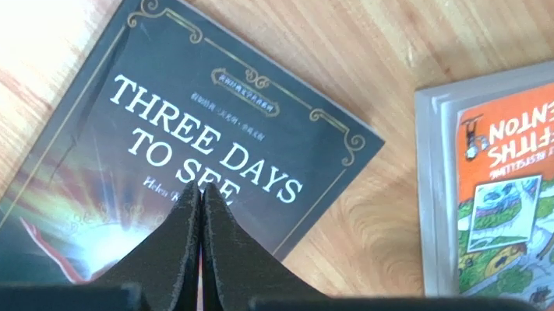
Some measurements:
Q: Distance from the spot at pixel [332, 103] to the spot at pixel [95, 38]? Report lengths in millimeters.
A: 122
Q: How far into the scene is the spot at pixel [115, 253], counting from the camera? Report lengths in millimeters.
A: 280
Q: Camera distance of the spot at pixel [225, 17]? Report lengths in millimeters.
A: 238
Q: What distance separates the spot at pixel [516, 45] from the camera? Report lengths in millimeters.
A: 281
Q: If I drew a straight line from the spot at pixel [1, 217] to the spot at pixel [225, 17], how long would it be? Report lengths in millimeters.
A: 159
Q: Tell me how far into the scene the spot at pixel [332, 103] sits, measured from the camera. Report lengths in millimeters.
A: 263
